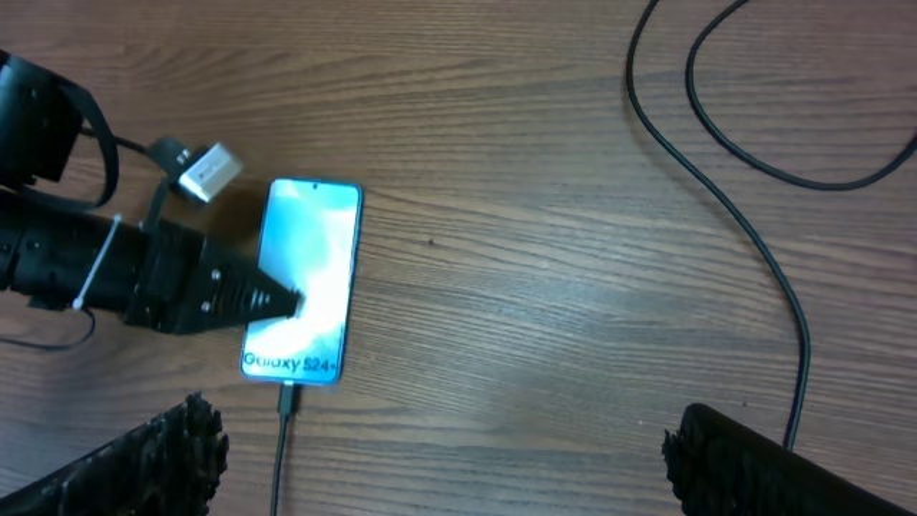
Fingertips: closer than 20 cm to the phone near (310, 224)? no
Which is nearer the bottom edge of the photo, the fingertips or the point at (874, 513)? the point at (874, 513)
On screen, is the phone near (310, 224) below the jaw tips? no
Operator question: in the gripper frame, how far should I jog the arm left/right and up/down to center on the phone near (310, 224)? 11.8 cm left / 6.1 cm down
